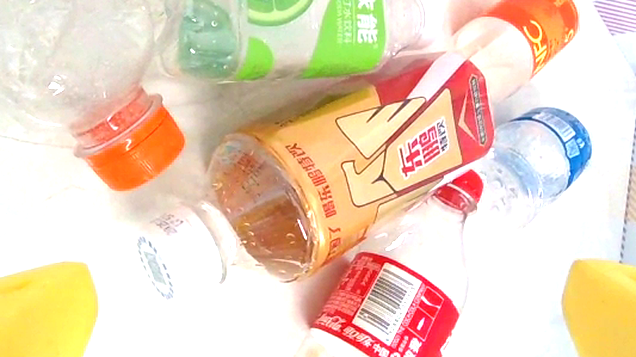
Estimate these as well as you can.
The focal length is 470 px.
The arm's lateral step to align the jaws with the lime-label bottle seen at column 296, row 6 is 1.1cm left.
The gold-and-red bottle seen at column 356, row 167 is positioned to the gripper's right.
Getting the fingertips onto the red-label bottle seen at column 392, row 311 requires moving 3.0cm right, 10.7cm down and 8.5cm forward.
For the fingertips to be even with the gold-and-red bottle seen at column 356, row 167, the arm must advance 8.4cm.
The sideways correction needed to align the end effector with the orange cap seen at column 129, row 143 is 6.1cm left.
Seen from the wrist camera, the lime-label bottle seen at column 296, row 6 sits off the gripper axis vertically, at 3.1cm up.
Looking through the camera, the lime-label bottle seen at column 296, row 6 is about 17.1cm away.
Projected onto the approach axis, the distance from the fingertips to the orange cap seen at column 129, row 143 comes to 5.8cm.
